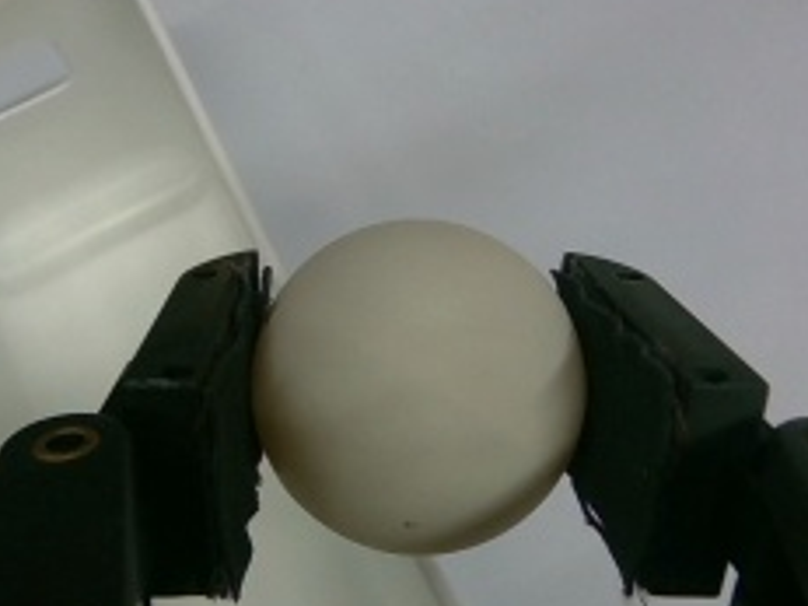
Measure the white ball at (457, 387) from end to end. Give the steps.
Real size ≈ 3.9 cm
Edge pixels: (253, 387), (585, 387)
Size in pixels = 585 - 253 = 332 px
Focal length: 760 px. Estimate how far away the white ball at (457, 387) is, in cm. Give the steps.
Depth = focal length * real size / size in pixels = 760 * 3.9 / 332 = 8.9 cm
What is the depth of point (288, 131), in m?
0.28
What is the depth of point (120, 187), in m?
0.27
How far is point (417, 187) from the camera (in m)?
0.27
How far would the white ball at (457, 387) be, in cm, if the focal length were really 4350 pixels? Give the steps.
Depth = focal length * real size / size in pixels = 4350 * 3.9 / 332 = 51.1 cm
